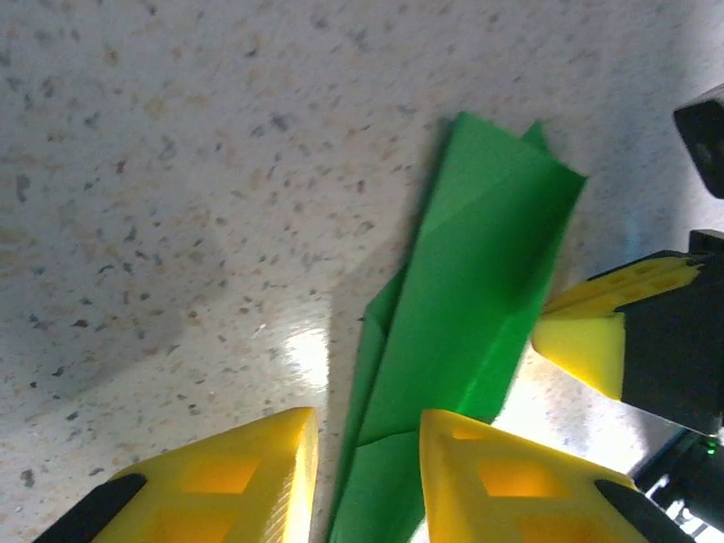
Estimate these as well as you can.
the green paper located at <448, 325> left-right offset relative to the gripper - right 2.8 cm
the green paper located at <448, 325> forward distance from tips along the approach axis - 6.5 cm
